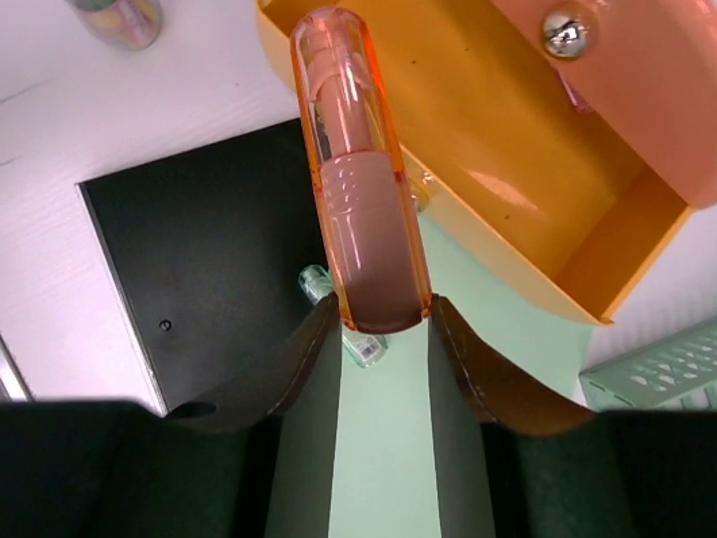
Am I right that the orange translucent tube near [357, 166] is wider than 1 cm? yes
Please tell me the depth of the orange translucent tube near [357, 166] as seen from the camera. 14.4 cm
At what distance from the camera does the open yellow drawer near [489, 111] appear? 31.7 cm
